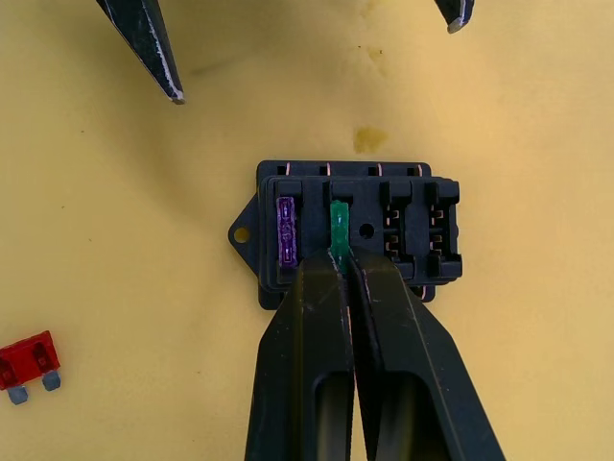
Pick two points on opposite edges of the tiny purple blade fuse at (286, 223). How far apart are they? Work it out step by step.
Actual span ≈ 2.1 cm
Opposite edges: (285, 197), (288, 267)
Span in the image = √((288 − 285)² + (267 − 197)²) = 70 px
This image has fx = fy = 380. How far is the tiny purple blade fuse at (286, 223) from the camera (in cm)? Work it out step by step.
Distance from the camera = focal length × actual span / span in the image = 380 × 2.1 / 70 = 11.4 cm
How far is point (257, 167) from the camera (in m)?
0.135
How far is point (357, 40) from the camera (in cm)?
14.9
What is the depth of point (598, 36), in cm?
17.0
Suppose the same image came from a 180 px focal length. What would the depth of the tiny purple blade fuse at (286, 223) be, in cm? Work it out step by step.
Distance from the camera = focal length × actual span / span in the image = 180 × 2.1 / 70 = 5.4 cm
